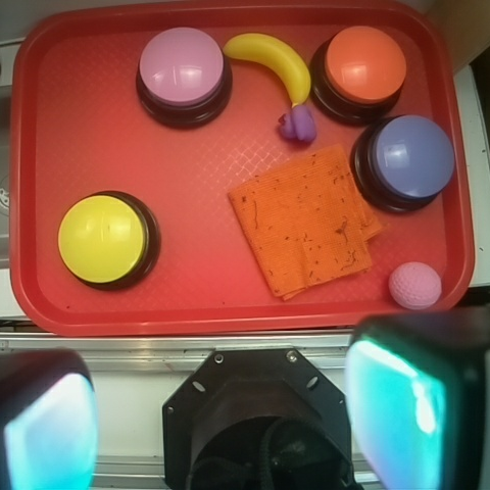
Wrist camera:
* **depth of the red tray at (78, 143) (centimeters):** 30.9
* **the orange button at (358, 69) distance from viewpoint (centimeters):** 27.9
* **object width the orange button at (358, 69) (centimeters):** 7.2
